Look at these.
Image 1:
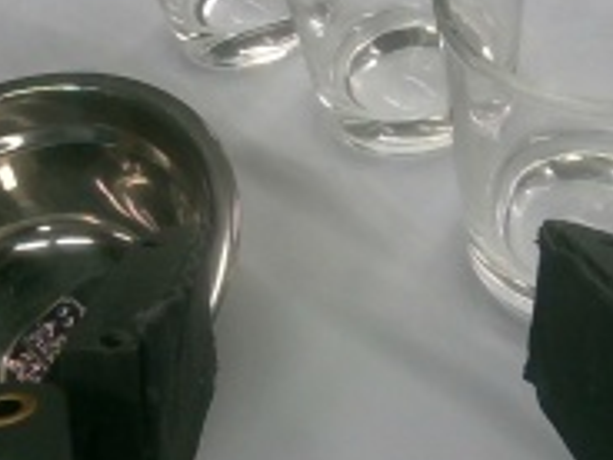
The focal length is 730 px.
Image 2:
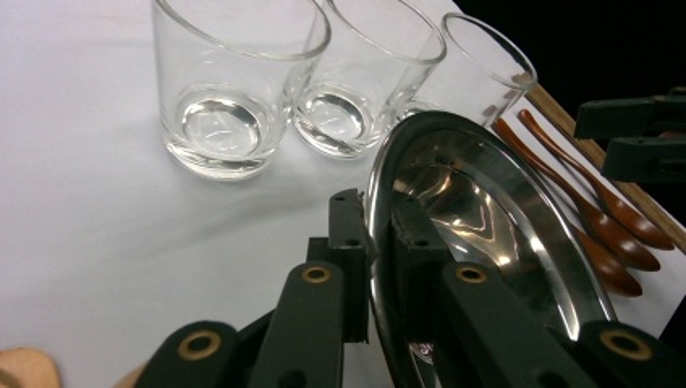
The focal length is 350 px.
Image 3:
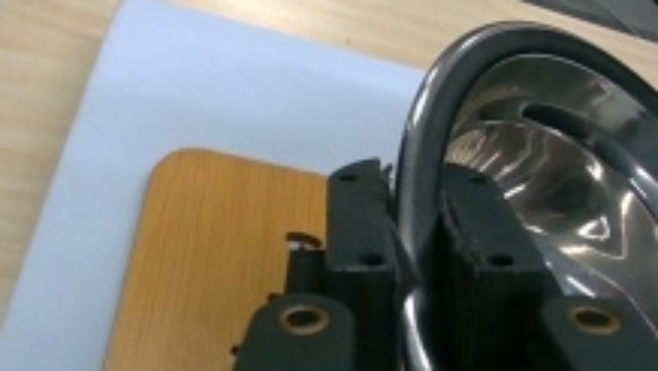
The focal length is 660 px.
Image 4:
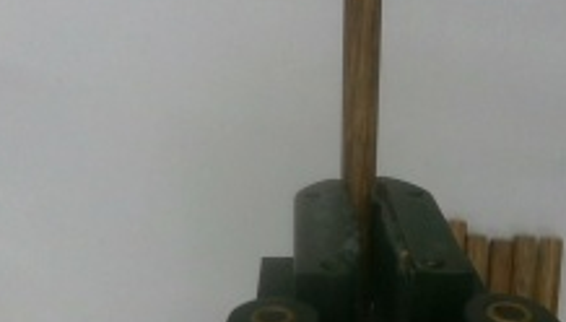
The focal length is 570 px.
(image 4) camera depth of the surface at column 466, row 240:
18.4 centimeters
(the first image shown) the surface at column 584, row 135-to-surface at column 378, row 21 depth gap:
6.2 centimeters
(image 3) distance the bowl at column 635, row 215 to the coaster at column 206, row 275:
10.7 centimeters
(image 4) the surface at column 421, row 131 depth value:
20.1 centimeters
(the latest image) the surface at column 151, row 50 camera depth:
22.0 centimeters
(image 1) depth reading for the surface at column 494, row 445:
17.3 centimeters
